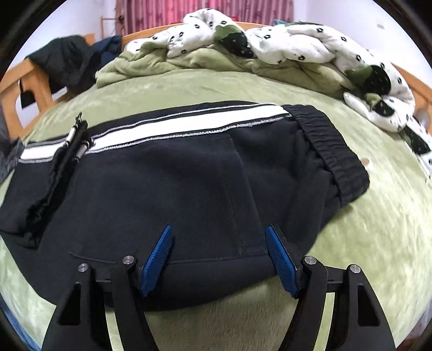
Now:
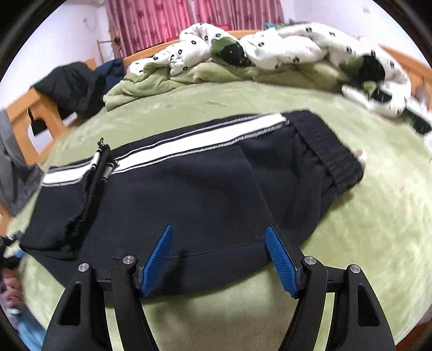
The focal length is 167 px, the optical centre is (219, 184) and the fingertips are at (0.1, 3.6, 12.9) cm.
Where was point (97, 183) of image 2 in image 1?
[68, 163]
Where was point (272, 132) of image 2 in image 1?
[270, 123]
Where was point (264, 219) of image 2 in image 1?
[253, 223]
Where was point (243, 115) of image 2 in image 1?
[238, 103]
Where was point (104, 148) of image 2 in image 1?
[80, 124]
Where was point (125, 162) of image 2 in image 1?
[102, 142]
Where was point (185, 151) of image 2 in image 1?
[167, 135]
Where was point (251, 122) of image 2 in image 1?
[247, 111]
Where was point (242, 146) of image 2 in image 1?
[233, 135]
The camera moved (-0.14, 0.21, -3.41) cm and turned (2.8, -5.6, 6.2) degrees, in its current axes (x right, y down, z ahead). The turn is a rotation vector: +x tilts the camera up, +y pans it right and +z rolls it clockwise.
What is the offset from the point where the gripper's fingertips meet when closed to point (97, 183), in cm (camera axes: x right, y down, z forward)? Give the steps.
In image 1: (68, 163)
Lens distortion: too large to triangulate
Estimated depth ~ 21.7 cm
Right of the camera ~ -19.7 cm
Down from the camera ~ -0.1 cm
Offset = (right, down, depth) - fingertips = (-19.7, -0.1, 21.7) - (0.1, 3.6, 12.9) = (-19.8, -3.7, 8.8) cm
Between the fingers? no
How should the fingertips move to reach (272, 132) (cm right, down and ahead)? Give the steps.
In image 1: (270, 123)
Lens distortion: small
With the camera's turn undone = (270, 123) rotated by (-2.8, 5.6, -6.2) degrees = (281, 124)
Shift in x = 281 - 272 = 9 px, too small to triangulate
Estimated depth ~ 20.9 cm
Right of the camera ~ 7.2 cm
Down from the camera ~ -7.0 cm
Offset = (right, down, depth) - fingertips = (7.2, -7.0, 20.9) - (0.1, 3.6, 12.9) = (7.1, -10.6, 8.0) cm
Between the fingers? no
